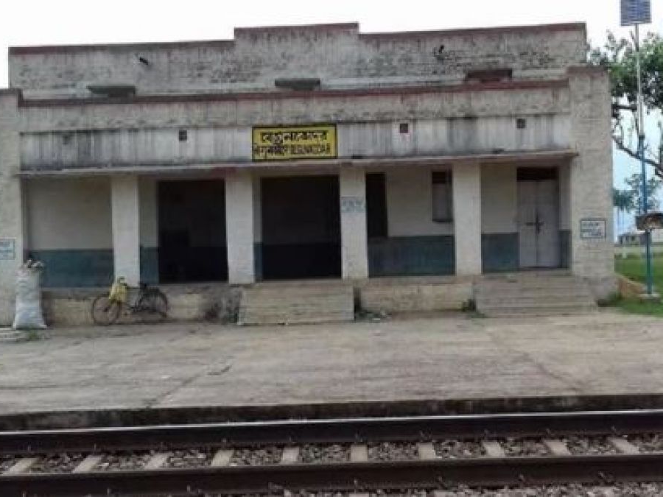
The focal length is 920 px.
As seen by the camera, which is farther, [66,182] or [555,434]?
[66,182]

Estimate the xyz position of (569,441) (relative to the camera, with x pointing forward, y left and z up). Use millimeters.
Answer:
(8407, -2162, -1757)

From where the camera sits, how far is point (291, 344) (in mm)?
16381

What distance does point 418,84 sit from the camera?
2569 centimetres

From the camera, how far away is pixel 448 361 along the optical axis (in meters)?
13.1

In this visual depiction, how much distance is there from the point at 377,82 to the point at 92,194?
27.6ft

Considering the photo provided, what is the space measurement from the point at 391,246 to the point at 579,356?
1101cm

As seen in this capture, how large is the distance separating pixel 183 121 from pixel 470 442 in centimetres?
1514

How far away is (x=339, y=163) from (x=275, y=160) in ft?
5.07

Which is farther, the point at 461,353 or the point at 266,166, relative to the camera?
the point at 266,166

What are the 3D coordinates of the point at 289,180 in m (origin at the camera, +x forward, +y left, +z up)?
(24.80, 1.14, 1.85)

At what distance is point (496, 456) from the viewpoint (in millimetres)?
7846

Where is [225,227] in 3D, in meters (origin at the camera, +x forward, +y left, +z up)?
(24.50, 2.82, 0.55)

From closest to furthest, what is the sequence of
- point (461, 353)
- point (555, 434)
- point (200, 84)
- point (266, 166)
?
point (555, 434) → point (461, 353) → point (266, 166) → point (200, 84)

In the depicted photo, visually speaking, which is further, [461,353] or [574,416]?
[461,353]

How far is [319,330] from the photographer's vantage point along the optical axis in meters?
18.9

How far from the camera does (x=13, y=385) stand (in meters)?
12.3

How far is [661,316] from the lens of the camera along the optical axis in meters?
19.1

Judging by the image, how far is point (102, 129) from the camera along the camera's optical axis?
22.1 metres

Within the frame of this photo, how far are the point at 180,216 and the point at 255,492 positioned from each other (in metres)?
18.2

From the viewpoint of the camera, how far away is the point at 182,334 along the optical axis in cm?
1928

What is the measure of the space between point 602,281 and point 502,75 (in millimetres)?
6586

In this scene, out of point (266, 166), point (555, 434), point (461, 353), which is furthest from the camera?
point (266, 166)
